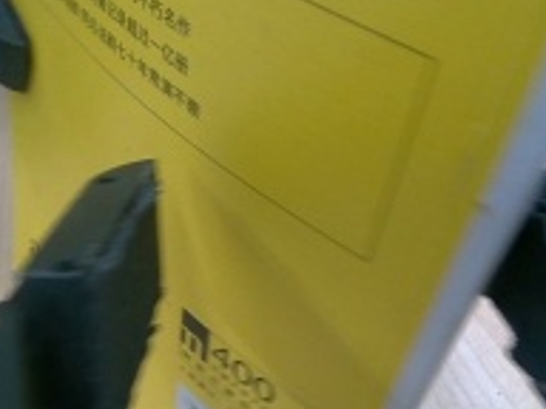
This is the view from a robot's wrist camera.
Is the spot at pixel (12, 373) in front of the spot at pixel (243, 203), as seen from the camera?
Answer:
Yes.
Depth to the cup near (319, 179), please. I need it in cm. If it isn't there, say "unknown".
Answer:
unknown
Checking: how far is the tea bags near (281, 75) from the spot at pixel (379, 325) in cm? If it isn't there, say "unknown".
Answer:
unknown
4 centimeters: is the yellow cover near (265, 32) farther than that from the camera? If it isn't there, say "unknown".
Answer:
Yes.
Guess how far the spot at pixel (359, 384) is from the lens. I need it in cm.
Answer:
11.0 centimeters.
